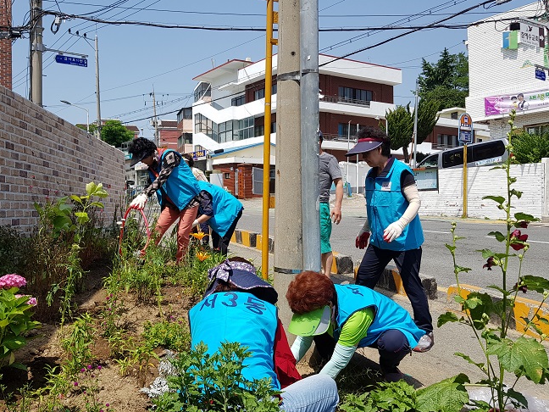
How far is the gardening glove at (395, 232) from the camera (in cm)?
343.0
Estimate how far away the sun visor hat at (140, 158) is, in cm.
475.0
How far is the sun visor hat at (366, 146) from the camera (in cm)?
355.0
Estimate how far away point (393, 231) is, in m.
3.385
